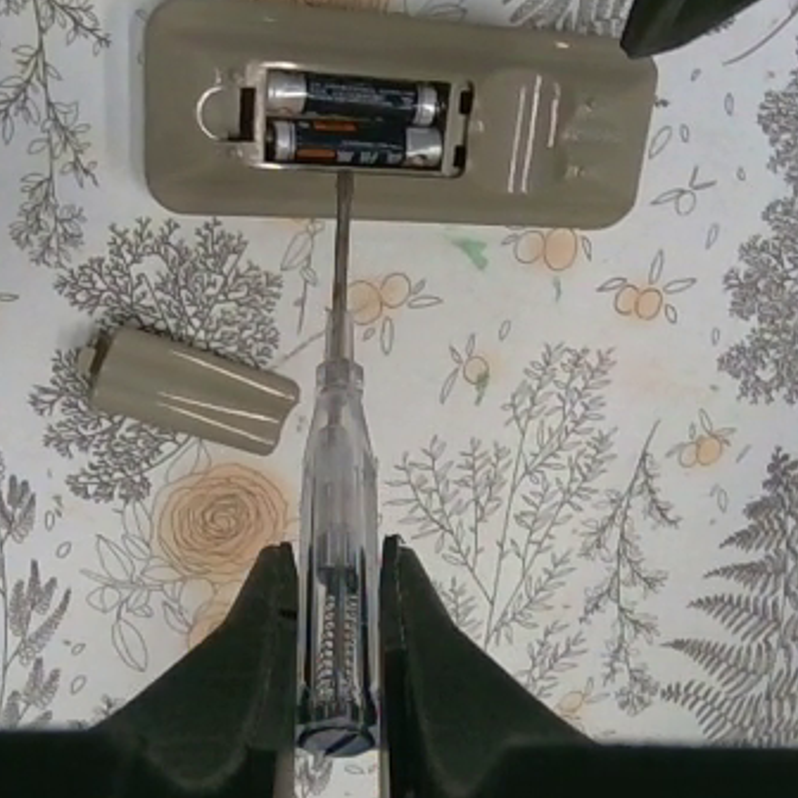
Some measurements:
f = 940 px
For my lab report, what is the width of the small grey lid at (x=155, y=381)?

Roughly 23 mm.

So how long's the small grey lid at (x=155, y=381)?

Roughly 58 mm.

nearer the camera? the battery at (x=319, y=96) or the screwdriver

The screwdriver.

